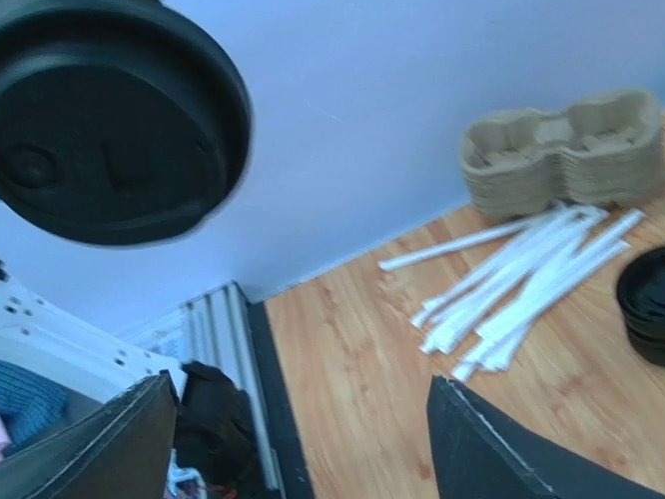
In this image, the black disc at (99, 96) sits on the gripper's left.
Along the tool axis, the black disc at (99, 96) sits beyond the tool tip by 7.2 cm.
